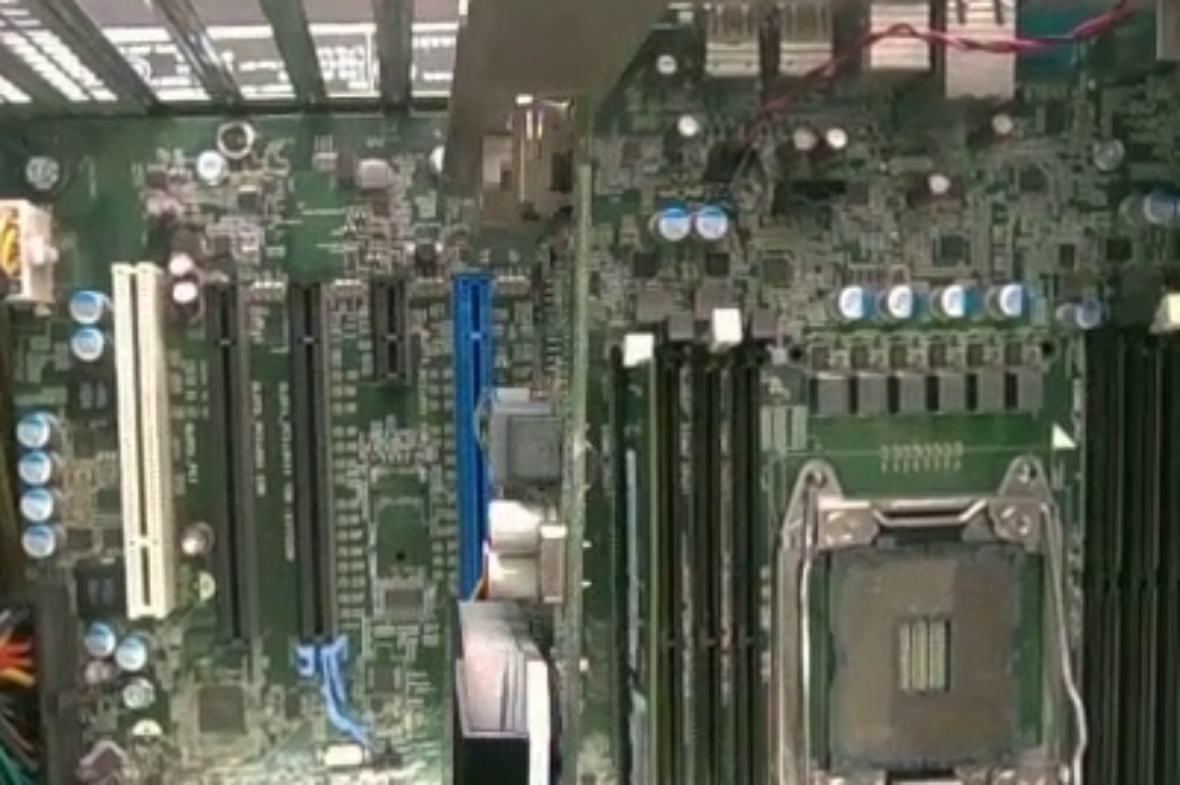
What's the square processor socket near <922, 615>'s width, in cm?
Answer:
5.0
what is distance of the square processor socket near <922, 615> to the camera
[cm]
Answer:
30.0
